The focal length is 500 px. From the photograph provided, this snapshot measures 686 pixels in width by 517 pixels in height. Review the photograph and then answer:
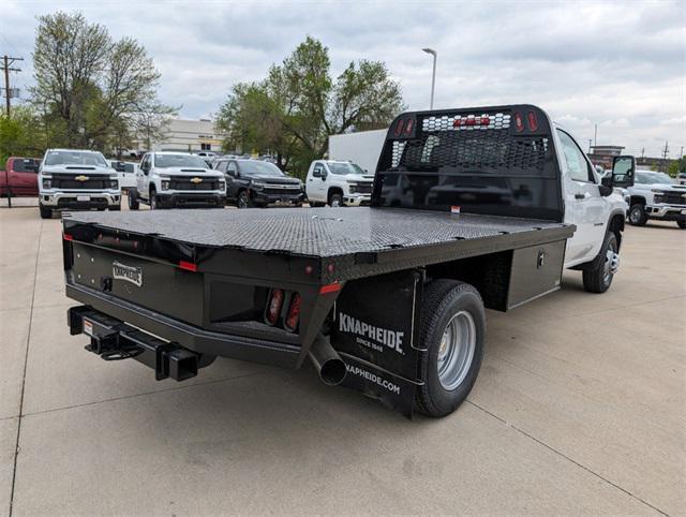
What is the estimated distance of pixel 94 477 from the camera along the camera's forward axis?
8.23 feet

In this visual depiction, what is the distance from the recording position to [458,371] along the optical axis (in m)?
3.41

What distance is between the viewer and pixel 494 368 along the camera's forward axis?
407 cm

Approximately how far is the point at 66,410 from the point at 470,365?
2651 millimetres

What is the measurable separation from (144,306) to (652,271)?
8.87m

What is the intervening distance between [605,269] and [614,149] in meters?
4.28

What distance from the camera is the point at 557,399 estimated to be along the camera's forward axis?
11.6 feet

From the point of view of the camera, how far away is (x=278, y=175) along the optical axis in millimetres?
16375

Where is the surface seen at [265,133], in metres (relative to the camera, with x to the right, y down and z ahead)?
(-6.11, -9.81, 39.38)

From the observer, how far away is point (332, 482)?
2.52 m

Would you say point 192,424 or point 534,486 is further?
point 192,424

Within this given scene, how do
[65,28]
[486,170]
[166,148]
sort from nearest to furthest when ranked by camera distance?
[486,170] → [65,28] → [166,148]

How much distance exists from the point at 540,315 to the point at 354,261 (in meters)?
4.13

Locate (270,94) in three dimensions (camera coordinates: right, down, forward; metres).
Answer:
(-5.70, -12.87, 39.47)

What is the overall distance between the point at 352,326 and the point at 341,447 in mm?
685

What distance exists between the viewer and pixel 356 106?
3962cm

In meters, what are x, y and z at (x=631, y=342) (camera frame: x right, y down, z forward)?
(2.80, 0.82, 4.86)

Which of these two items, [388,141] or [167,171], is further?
[167,171]

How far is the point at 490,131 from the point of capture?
522 centimetres

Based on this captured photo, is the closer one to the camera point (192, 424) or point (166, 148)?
point (192, 424)

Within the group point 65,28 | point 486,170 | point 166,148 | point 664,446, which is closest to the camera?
point 664,446

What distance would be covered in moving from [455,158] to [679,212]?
49.3 ft

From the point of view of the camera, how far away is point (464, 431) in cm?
305
